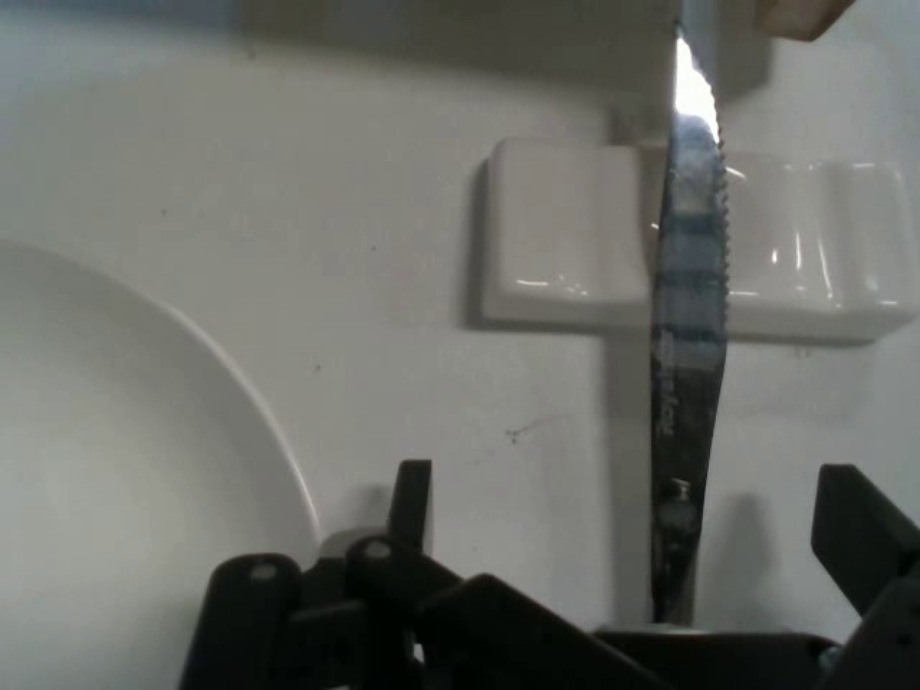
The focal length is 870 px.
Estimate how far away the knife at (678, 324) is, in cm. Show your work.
Real size ≈ 1.7 cm
Endpoints: (651, 324), (725, 325)
Size in the image = √((725 - 651)² + (325 - 324)²) = 74 px
Depth = focal length × real size / size in the image = 870 × 1.7 / 74 = 20.0 cm
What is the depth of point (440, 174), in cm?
22.2
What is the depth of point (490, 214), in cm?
20.3
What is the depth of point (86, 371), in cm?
19.3
